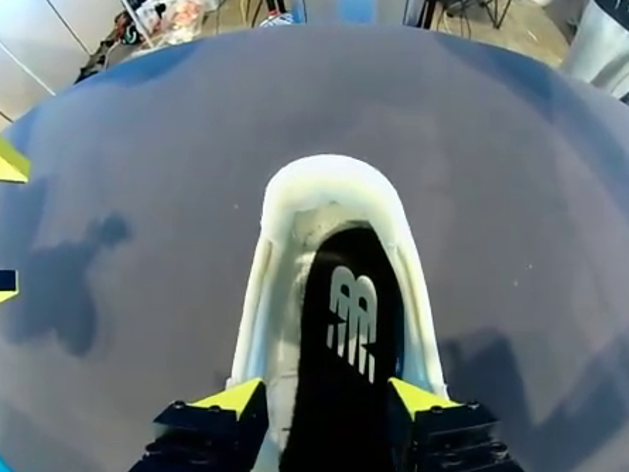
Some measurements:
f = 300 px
How far are the point at (72, 308) and the point at (485, 248) from each other? Use mm.
Answer:
370 millimetres
Distance of the point at (485, 248) from the lens? Use mm.
Answer:
198 millimetres
What is the range offset of the point at (72, 308) behind the point at (120, 431)? Use mm.
Answer:
37 millimetres
Camera-to-point at (536, 359) range? Use mm.
Answer:
167 millimetres
